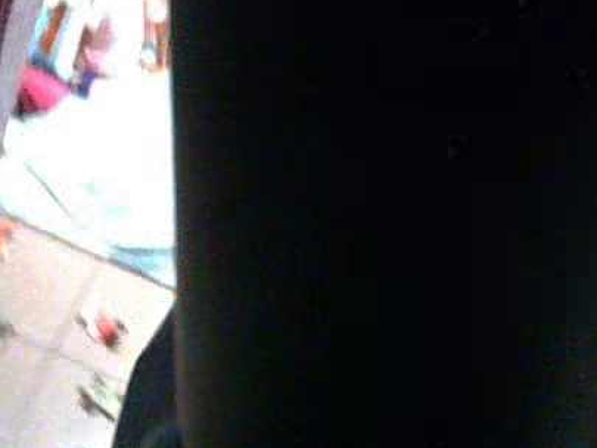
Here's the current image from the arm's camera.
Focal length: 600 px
How far away from the viewer does the spot at [30, 245] sit? Use centimetres.
110.5 cm
Which has the larger distance to the camera, the spot at [394, 255] or the spot at [12, 204]?
the spot at [12, 204]
Need the closer of the spot at [298, 355] and the spot at [30, 227] to the camera.
the spot at [298, 355]
Depth reading at the spot at [460, 268]? Use centimetres.
5.9 cm
Would you say the spot at [254, 401] lies more than 20 cm from where the camera is? Return a boolean.
false
Estimate how far the spot at [298, 355] lies from the spot at [394, 255] in the physical scene. Use centimetres.
1.6 cm
